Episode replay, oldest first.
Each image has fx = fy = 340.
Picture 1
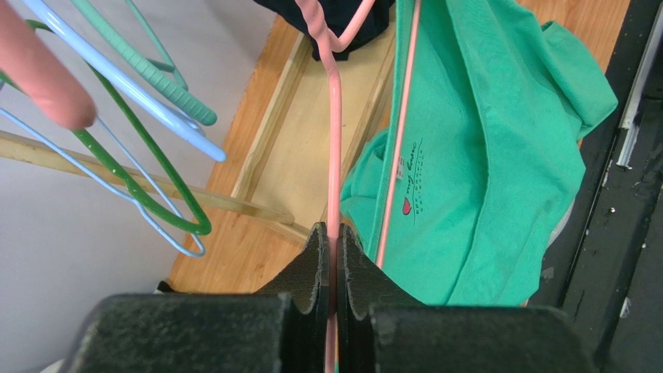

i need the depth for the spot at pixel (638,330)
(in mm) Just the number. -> 420
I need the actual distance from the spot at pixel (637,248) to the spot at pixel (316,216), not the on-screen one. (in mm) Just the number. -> 489
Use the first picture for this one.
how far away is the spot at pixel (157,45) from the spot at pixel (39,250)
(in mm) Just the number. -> 413
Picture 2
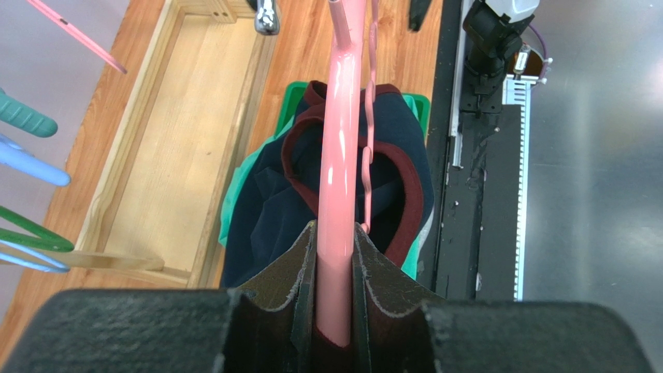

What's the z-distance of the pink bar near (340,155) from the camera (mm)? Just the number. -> 110
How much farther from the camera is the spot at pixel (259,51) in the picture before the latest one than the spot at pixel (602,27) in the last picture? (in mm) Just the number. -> 229
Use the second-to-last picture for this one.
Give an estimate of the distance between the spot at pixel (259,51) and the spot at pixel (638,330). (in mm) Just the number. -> 879
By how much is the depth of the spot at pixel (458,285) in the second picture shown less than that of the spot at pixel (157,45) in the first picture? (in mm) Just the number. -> 90
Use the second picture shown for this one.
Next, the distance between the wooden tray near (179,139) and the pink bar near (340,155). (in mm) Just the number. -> 628
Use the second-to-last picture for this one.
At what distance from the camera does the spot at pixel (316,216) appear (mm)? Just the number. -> 659
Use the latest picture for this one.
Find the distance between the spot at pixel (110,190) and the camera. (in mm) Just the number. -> 608
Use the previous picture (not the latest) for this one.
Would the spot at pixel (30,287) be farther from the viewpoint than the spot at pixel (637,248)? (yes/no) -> yes
